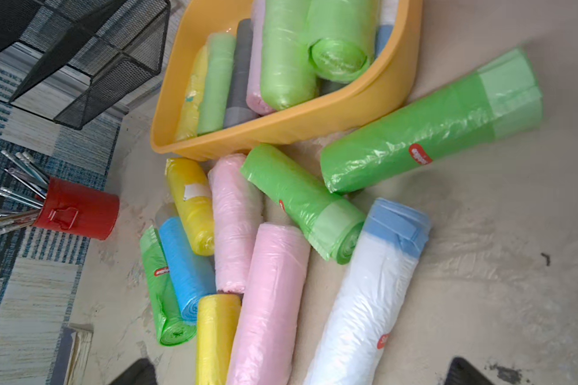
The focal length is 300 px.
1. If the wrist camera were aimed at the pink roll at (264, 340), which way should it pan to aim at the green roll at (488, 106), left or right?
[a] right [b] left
a
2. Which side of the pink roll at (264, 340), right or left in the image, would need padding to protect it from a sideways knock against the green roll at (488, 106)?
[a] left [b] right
b
